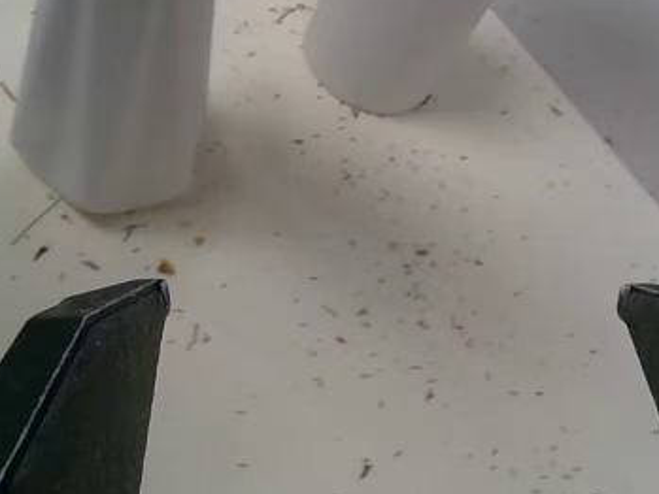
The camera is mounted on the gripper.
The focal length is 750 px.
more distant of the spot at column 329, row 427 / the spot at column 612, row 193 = spot at column 612, row 193
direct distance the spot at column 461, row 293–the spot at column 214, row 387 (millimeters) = 131
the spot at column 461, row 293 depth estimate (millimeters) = 361
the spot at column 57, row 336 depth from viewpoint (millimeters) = 75
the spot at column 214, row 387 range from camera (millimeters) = 298
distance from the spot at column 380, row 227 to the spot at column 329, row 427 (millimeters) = 104
